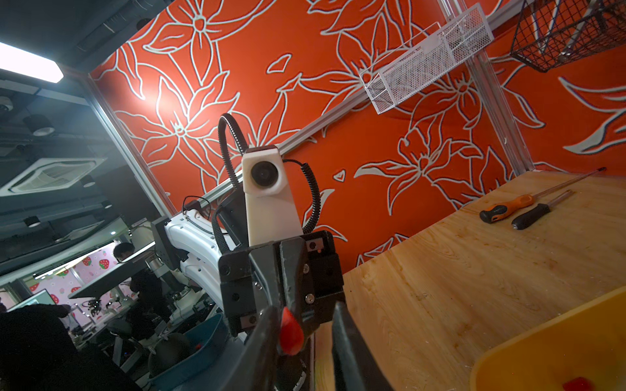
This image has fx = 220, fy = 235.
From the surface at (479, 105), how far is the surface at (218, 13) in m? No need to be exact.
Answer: ~0.83 m.
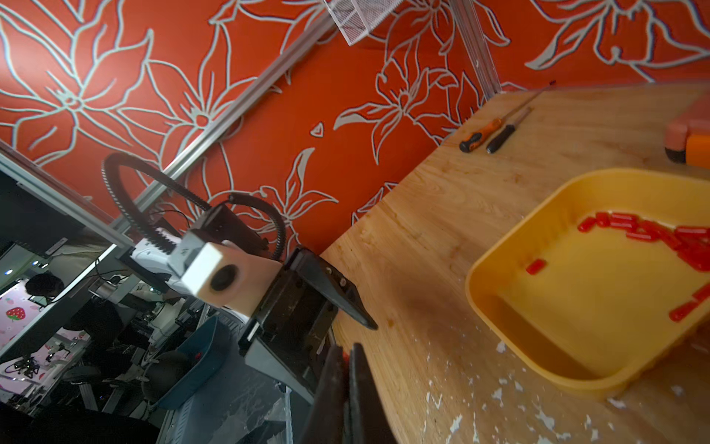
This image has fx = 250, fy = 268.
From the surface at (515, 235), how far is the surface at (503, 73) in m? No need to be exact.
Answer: ~0.60 m.
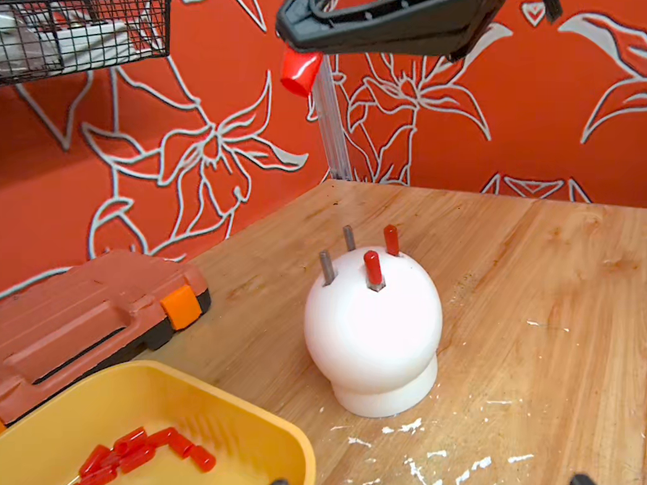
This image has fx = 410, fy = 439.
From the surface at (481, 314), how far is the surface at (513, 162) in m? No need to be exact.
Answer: ~0.41 m.
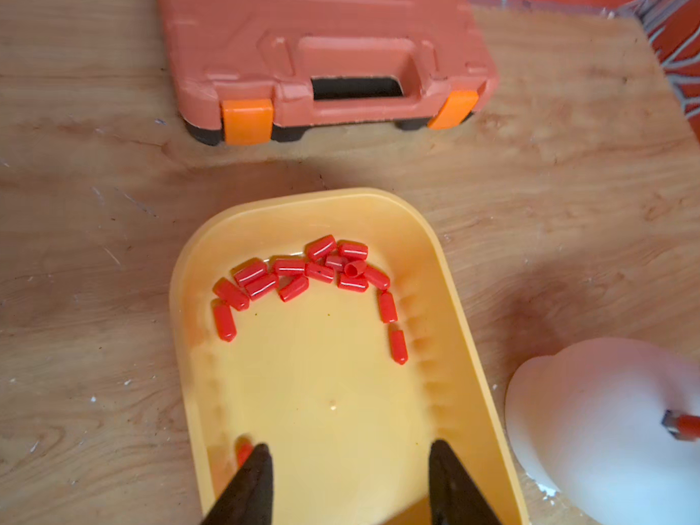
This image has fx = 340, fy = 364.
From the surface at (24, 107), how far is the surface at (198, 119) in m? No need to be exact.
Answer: ~0.12 m.
